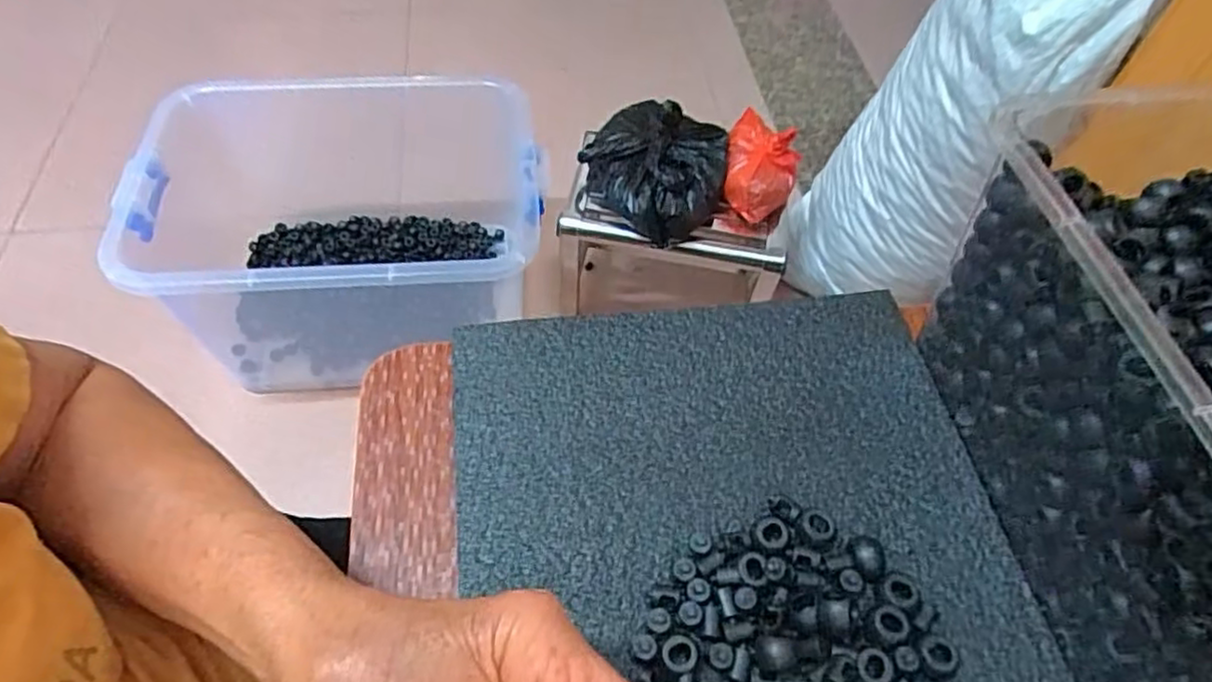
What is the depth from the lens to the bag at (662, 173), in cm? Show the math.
Opposite edges: (602, 125), (717, 209)
True size across the view ≈ 18.3 cm
Size in pixels = √((717 − 602)² + (209 − 125)²) = 142 px
Focal length ≈ 690 px
Distance = focal length × true size ÷ size in pixels = 690 × 18.3 ÷ 142 = 88.9 cm
